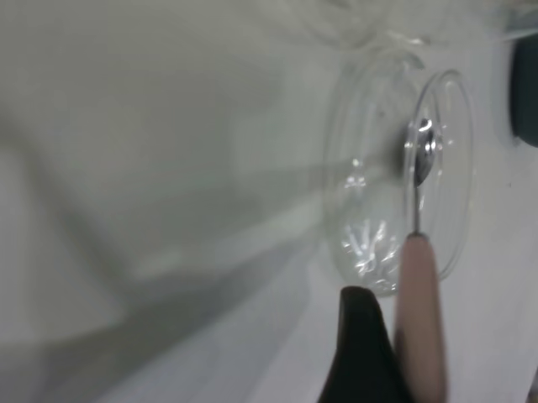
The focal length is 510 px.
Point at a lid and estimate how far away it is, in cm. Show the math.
Pixel: (380, 108)
Opposite edges: (398, 49), (398, 270)
Apparent size = 270 - 49 = 221 px
Physical size ≈ 9.6 cm
Distance = focal length × physical size / apparent size = 510 × 9.6 / 221 = 22.2 cm
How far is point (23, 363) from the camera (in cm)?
9.2
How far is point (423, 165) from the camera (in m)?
0.252
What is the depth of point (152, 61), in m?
0.111
